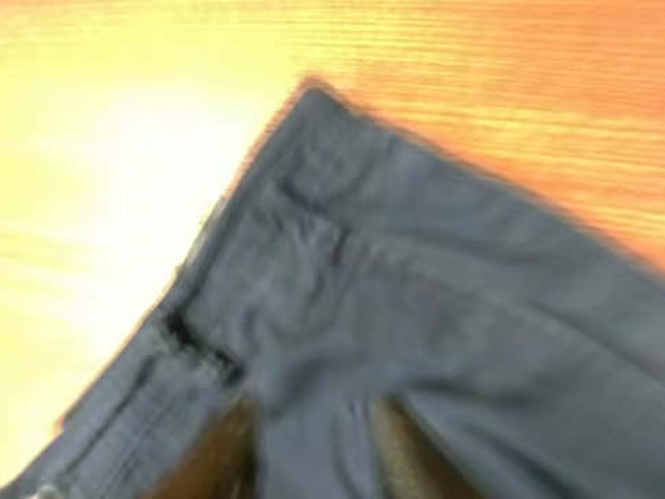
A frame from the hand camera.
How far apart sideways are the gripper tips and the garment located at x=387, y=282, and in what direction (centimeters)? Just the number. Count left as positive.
-2.1
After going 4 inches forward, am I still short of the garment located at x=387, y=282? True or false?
False
